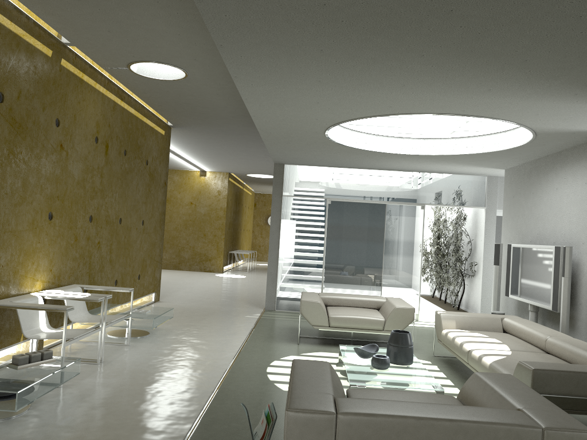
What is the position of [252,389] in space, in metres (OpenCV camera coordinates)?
(-0.37, 1.52, 4.56)

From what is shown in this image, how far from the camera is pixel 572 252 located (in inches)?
221

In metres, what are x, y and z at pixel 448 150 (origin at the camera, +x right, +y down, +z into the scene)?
(2.23, -1.00, 7.30)

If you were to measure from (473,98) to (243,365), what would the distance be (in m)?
3.48

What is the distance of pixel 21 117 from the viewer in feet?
15.6

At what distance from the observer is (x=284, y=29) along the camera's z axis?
3202mm

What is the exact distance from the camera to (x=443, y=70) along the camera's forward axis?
3.79m

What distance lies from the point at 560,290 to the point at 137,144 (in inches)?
245

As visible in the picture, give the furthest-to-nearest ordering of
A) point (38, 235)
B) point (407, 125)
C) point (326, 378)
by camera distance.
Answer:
point (407, 125), point (38, 235), point (326, 378)

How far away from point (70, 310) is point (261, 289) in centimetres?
841

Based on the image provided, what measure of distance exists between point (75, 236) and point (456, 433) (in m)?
4.99

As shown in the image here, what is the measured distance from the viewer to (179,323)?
24.6 ft

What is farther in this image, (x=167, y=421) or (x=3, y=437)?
(x=167, y=421)

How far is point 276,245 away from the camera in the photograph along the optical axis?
30.7ft

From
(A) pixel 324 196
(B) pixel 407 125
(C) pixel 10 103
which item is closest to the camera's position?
(C) pixel 10 103

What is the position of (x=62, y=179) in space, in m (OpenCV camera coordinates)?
(-2.55, -0.45, 5.61)

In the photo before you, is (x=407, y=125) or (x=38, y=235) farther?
(x=407, y=125)

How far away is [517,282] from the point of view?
23.3 feet

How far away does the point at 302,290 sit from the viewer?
9.31 m

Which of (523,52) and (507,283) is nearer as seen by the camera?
(523,52)

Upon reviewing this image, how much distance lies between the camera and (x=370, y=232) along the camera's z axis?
926 cm

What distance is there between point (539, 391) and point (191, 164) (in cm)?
1290

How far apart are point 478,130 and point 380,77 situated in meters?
3.39
